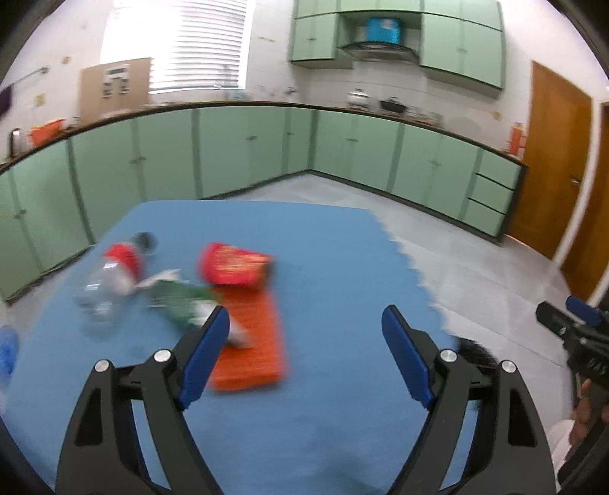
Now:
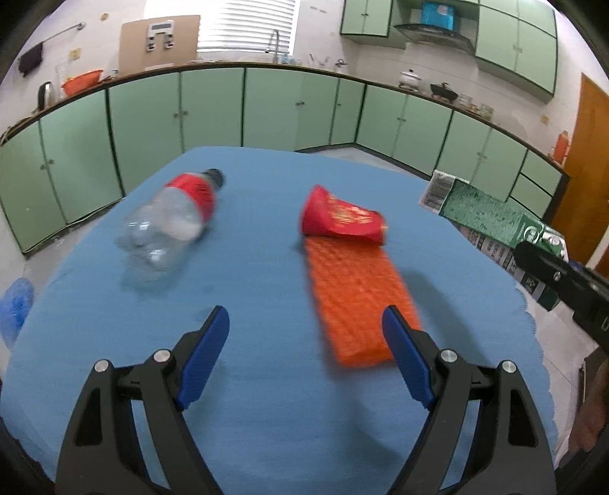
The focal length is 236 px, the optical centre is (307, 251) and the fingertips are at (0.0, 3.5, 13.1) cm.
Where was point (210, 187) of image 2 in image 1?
[138, 253]
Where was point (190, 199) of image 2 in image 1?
[124, 265]
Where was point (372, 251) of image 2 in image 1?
[257, 295]
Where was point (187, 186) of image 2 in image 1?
[120, 254]
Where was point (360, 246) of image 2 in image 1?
[248, 292]
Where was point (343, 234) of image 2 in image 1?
[227, 284]
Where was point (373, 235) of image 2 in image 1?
[244, 284]
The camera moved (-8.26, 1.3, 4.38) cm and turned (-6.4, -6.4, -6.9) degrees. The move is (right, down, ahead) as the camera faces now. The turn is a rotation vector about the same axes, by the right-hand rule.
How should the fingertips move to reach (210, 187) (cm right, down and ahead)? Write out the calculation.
Same point in image 1: (138, 253)
Lens distortion: too large to triangulate
Estimated depth ≈ 20.4 cm
Right of the camera ≈ -9.2 cm
Down from the camera ≈ -6.1 cm
From the fingertips = (right, down, depth) - fingertips = (-9.2, -6.1, 20.4) - (0.0, 3.5, 13.1) = (-9.2, -9.6, 7.3) cm
If I closed now, would that point be between the fingertips? no
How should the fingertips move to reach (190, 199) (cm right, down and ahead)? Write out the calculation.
Same point in image 1: (124, 265)
Lens distortion: too large to triangulate
Estimated depth ≈ 17.9 cm
Right of the camera ≈ -9.9 cm
Down from the camera ≈ -4.4 cm
From the fingertips = (right, down, depth) - fingertips = (-9.9, -4.4, 17.9) - (0.0, 3.5, 13.1) = (-9.9, -7.9, 4.8) cm
If I closed now, would that point be between the fingertips? no
